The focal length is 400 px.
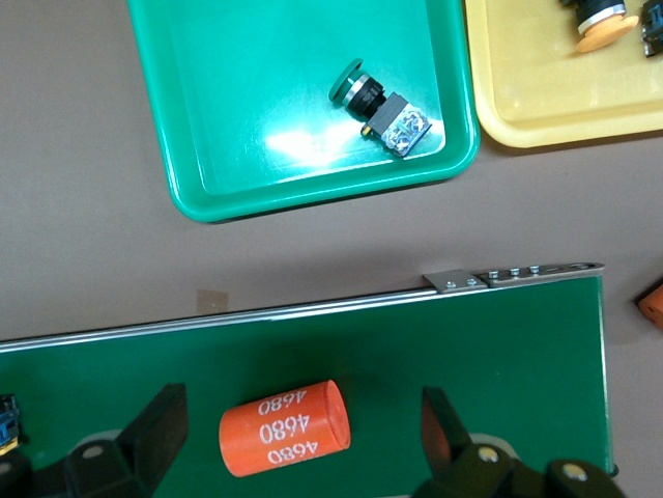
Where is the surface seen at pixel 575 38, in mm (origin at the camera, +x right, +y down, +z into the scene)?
(192, -168, 316)

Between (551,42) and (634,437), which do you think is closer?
(551,42)

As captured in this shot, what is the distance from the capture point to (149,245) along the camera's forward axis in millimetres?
362

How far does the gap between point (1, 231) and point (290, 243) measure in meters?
0.272

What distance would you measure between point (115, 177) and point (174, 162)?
7.1cm

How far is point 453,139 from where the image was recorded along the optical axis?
1.058 feet

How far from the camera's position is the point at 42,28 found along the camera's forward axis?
34.3cm

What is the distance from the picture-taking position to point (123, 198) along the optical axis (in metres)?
0.358

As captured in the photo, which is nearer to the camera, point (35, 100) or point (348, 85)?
point (348, 85)

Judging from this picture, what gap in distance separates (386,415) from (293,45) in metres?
0.302

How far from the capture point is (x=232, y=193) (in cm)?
34.7

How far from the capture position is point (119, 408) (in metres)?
0.304

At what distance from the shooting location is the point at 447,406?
13.2 centimetres

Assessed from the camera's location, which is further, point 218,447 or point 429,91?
point 429,91

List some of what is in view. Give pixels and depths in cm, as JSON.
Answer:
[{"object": "green tray", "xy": [259, 93], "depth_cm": 33.7}, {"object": "orange numbered cylinder", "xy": [285, 427], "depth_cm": 25.4}, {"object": "yellow tray", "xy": [539, 104], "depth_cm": 32.3}]

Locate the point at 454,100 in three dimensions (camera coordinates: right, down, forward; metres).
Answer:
(0.095, -0.119, 0.315)

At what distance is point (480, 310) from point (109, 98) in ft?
1.155

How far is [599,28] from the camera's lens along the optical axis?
291 millimetres
